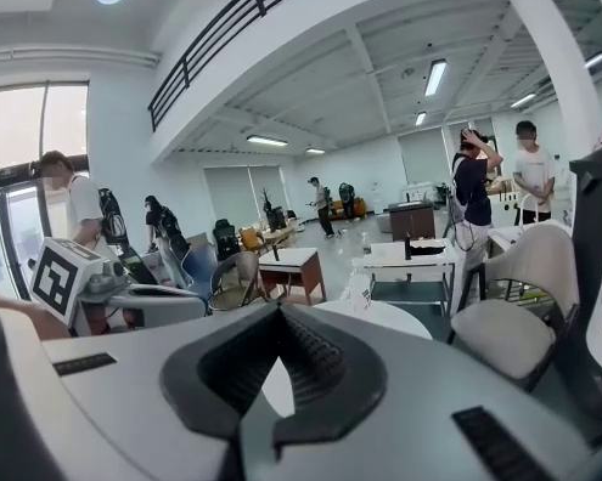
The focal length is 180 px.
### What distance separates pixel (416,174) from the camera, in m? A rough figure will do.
Looks like 4.96 m.

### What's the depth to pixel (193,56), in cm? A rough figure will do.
Pixel (193,56) sits about 161 cm away.

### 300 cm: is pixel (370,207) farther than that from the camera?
Yes.

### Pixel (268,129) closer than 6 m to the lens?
Yes.

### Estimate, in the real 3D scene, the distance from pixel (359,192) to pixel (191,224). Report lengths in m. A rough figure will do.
Straight line: 5.06 m.

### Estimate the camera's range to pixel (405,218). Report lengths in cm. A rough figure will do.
314 cm.

